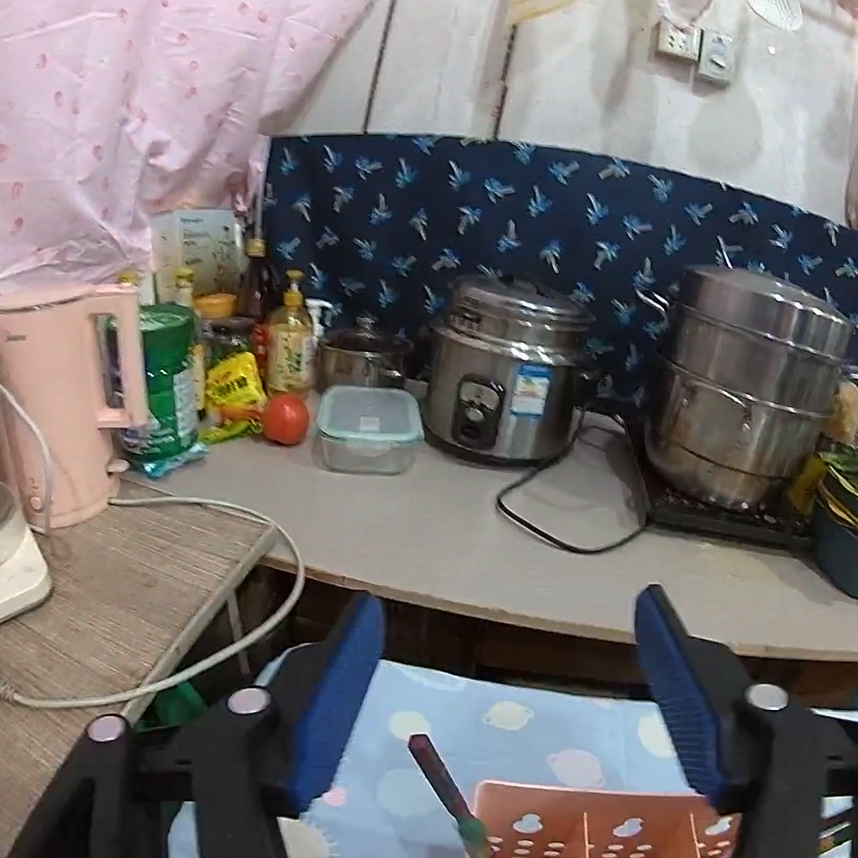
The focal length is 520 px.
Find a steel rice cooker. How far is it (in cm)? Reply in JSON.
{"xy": [511, 360], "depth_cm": 72.5}
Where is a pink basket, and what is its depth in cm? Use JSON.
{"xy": [554, 837], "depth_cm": 24.7}
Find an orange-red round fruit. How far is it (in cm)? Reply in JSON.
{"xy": [284, 415], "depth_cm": 72.4}
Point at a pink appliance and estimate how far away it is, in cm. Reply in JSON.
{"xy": [67, 411], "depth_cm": 39.1}
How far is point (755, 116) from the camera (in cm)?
86.3
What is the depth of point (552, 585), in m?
0.57
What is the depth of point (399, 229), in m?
0.94
